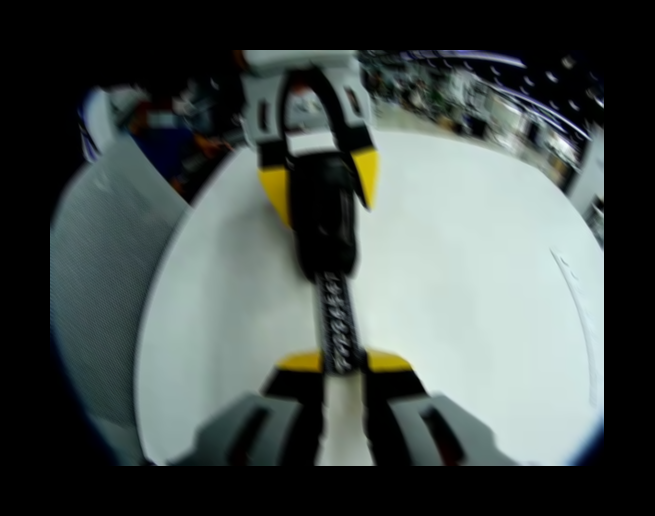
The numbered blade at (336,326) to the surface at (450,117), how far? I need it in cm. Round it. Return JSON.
{"result_cm": 505}
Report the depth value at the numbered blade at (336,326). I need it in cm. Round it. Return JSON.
{"result_cm": 12}
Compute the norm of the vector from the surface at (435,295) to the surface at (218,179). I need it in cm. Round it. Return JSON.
{"result_cm": 38}
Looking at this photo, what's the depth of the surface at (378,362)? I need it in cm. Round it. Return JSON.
{"result_cm": 9}
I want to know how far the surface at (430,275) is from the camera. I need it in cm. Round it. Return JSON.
{"result_cm": 15}
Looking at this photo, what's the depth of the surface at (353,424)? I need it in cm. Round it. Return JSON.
{"result_cm": 9}
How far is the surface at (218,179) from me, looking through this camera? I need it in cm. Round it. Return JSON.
{"result_cm": 31}
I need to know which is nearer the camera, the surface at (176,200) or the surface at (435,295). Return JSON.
{"result": "surface at (435,295)"}
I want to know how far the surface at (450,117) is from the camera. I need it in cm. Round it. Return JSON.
{"result_cm": 288}
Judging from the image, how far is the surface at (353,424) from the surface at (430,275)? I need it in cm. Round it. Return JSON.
{"result_cm": 13}
